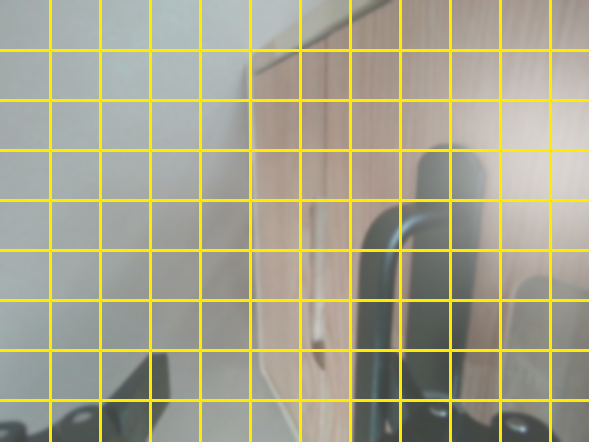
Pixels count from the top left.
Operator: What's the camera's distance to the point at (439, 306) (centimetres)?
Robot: 14.0 centimeters
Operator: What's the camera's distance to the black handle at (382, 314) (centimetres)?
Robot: 12.3 centimeters
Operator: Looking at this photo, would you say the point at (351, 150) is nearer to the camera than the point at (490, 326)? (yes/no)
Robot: No
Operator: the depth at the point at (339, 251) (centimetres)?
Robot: 21.3 centimeters
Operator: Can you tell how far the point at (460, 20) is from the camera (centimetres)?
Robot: 12.2 centimeters
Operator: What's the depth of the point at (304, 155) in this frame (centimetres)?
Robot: 24.5 centimeters
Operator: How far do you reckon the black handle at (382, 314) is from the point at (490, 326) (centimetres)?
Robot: 3.8 centimeters
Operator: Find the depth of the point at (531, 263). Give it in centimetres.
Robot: 10.8 centimeters
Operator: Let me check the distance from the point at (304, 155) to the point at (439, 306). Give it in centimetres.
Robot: 14.1 centimeters
